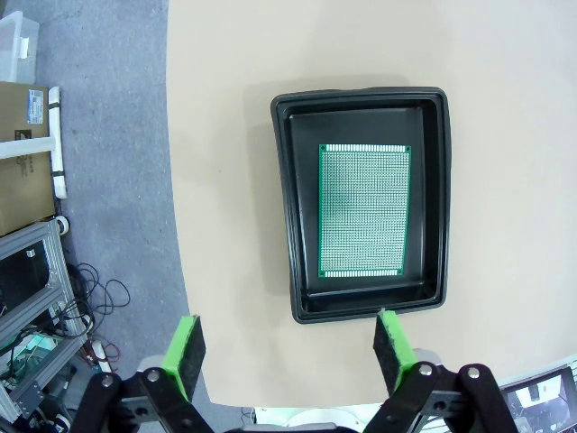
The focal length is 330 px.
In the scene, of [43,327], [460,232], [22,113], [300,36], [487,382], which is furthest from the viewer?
[43,327]

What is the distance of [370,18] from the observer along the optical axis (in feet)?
0.767

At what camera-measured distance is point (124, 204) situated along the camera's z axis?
118.2 cm

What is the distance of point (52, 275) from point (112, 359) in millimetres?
571

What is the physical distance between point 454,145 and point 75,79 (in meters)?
1.398

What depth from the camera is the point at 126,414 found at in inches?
3.22

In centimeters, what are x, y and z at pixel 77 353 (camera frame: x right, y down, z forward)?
(-118.2, 74.4, 145.1)

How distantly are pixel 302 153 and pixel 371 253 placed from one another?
109mm

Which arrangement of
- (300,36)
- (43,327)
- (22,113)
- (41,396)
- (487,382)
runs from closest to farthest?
(487,382)
(300,36)
(41,396)
(22,113)
(43,327)

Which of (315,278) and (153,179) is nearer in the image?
(315,278)

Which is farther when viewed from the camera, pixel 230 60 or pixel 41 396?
pixel 41 396

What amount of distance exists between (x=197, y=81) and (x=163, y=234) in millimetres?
1049

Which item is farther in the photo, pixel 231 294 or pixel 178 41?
pixel 231 294

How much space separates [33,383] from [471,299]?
1.381 m

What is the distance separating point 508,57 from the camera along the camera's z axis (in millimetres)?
233

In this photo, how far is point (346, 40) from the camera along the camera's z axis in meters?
0.240

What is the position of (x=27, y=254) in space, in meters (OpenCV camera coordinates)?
(-1.041, 0.136, 0.995)

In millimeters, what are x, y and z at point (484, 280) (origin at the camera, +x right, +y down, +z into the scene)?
(204, 62, 293)

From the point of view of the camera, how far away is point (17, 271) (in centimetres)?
93.4

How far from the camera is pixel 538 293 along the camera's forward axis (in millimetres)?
296

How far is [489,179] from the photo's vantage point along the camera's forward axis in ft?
0.872

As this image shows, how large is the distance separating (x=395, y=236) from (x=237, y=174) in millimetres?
150

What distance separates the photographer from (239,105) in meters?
0.258
